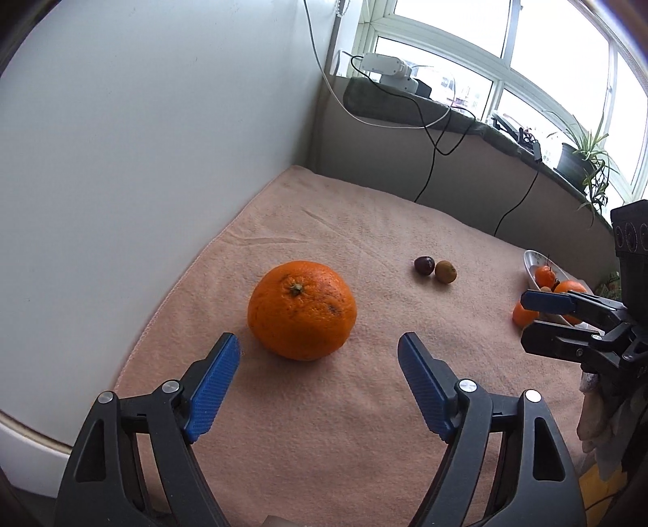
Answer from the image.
[request] How wide is the large orange, for grasping purposes?
(A) 0.13 metres
(B) 0.49 metres
(C) 0.07 metres
(D) 0.25 metres
[reply] C
[request] Can you tell me whether the large orange or the power strip is closer to the camera?
(A) the large orange
(B) the power strip
[reply] A
[request] Say how far the power strip seen at (386, 67) is from the pink towel seen at (364, 425).
(A) 0.61 metres
(B) 0.33 metres
[reply] A
